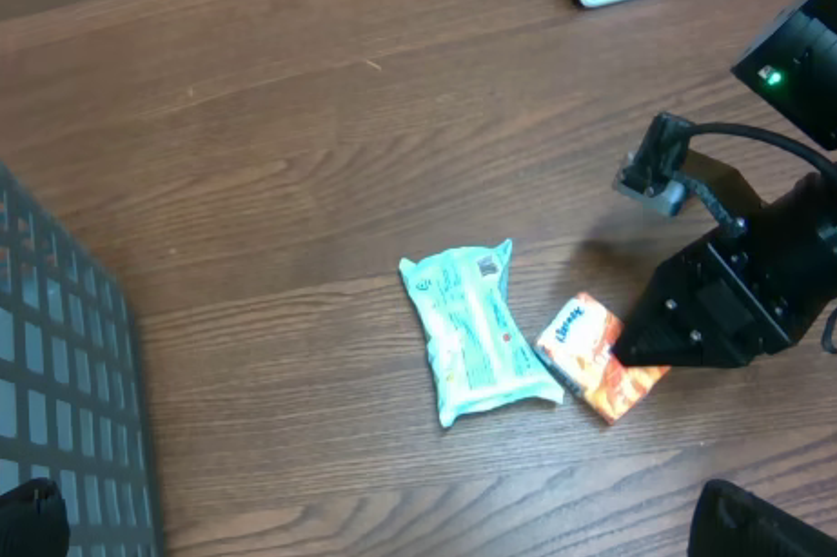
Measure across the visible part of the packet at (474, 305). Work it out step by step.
True size ≈ 11.8 cm
Edges: (460, 248), (501, 404)
Size in pixels = √((501 - 460)² + (404 - 248)²) = 161 px
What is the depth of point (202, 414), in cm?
44.1
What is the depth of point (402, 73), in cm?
52.1
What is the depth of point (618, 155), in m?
0.461
